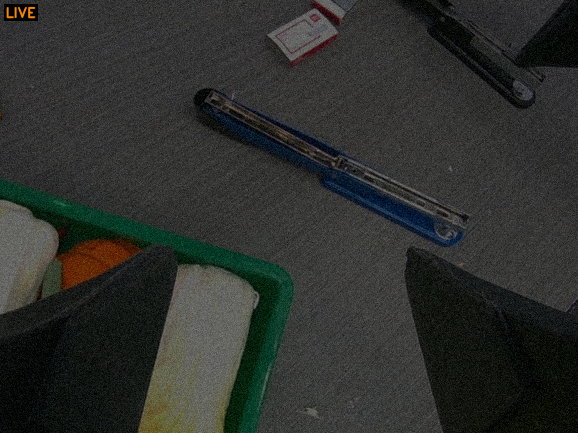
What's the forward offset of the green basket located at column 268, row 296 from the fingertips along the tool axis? Ignoring sideways offset, the green basket located at column 268, row 296 is ahead of the fingertips along the approach axis by 5.6 cm.
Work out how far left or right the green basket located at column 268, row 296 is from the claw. The horizontal offset in the image from the tool tip to the green basket located at column 268, row 296 is 1.8 cm left.
